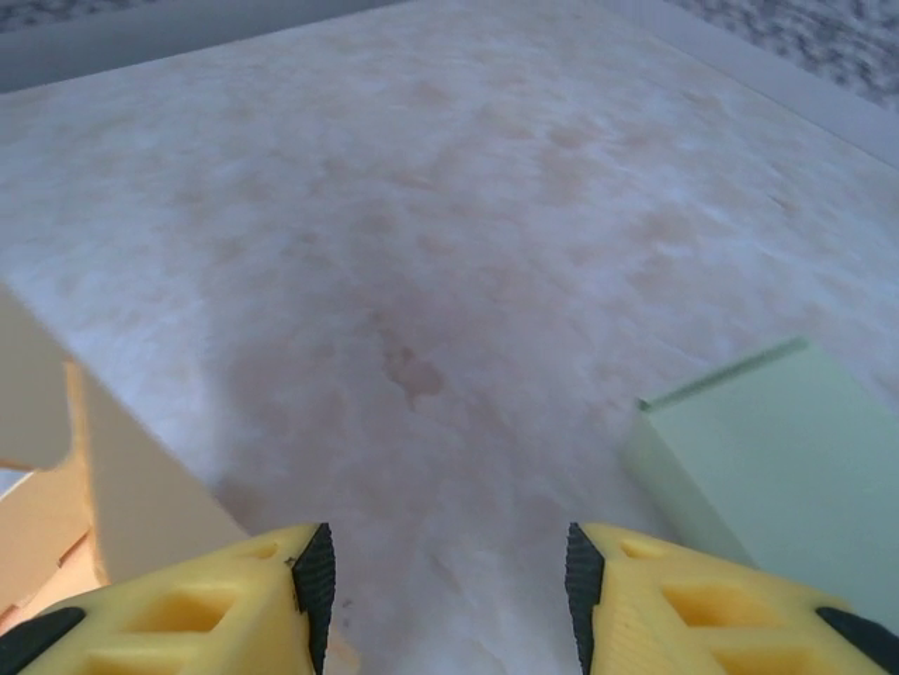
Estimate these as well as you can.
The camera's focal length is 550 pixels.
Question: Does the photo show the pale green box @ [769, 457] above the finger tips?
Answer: Yes.

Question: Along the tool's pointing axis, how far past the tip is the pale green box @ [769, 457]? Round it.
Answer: 13 centimetres.

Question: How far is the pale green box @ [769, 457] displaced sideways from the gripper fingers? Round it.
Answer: About 14 centimetres to the right.

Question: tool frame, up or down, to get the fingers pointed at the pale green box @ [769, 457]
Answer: It's down.

